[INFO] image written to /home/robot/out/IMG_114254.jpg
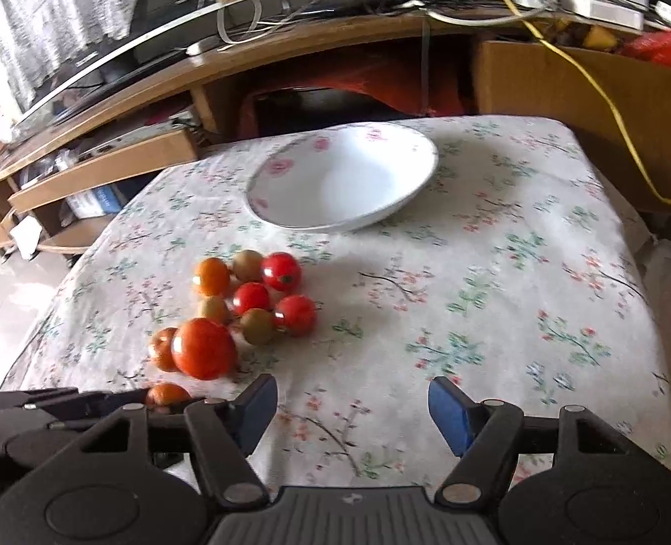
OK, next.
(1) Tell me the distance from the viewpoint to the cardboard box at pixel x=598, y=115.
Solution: Roughly 35.2 centimeters
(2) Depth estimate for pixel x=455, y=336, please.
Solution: Roughly 22.2 centimeters
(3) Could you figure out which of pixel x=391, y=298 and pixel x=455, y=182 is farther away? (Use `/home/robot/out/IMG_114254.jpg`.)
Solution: Pixel x=455, y=182
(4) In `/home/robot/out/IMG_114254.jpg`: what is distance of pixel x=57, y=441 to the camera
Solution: Roughly 11.9 centimeters
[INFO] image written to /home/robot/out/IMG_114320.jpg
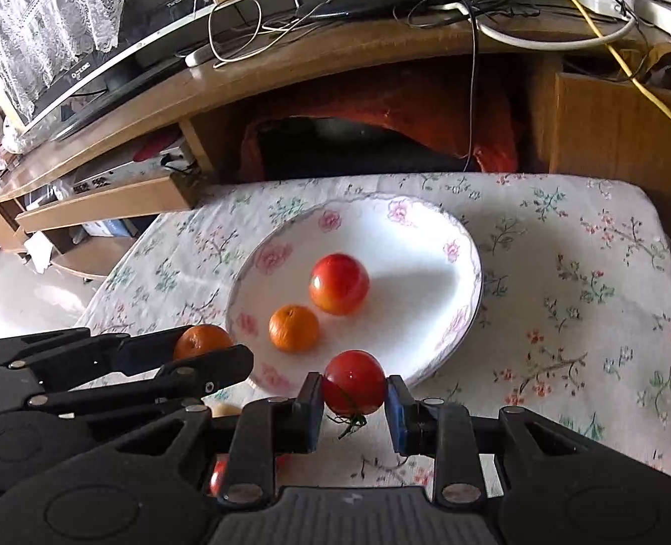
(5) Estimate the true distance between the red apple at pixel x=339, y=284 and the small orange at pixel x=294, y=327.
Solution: Roughly 4.1 centimeters
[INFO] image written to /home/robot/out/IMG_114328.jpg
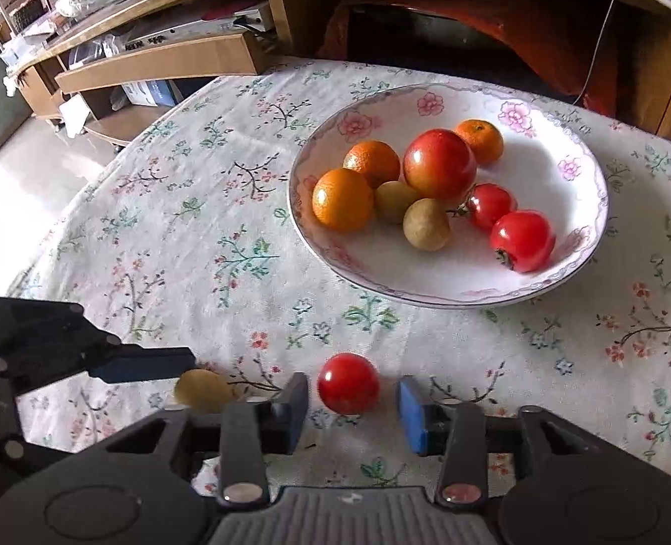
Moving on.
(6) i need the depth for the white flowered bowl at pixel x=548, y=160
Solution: Roughly 20.2 centimeters
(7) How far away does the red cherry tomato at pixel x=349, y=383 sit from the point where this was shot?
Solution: Roughly 13.2 centimeters
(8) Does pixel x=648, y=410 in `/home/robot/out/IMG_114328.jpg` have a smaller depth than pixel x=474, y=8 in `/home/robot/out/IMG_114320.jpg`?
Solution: Yes
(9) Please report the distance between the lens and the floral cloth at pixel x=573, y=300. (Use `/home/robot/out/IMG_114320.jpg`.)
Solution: Roughly 21.7 centimeters
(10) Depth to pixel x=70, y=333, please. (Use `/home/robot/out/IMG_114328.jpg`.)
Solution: Roughly 13.6 centimeters
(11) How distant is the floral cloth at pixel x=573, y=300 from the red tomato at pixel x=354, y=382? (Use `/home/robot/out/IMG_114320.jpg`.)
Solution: Roughly 17.9 centimeters
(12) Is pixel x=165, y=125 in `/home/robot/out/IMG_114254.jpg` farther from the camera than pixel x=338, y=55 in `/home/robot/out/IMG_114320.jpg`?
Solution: Yes
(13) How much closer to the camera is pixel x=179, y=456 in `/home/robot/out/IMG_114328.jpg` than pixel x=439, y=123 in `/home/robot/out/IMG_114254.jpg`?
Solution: 35.7 centimeters
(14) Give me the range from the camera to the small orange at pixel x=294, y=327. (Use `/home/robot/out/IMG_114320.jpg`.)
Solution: Roughly 24.2 centimeters
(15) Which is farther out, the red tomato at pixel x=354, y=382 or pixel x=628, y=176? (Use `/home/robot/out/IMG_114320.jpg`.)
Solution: Pixel x=628, y=176
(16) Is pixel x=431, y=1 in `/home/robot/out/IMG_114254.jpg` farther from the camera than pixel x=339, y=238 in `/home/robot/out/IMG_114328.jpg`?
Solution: Yes
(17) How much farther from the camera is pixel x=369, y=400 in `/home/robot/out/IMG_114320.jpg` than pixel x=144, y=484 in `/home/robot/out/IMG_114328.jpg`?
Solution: 8.0 centimeters
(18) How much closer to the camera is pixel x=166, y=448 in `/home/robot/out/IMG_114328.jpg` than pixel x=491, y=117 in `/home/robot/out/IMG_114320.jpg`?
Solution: 36.1 centimeters
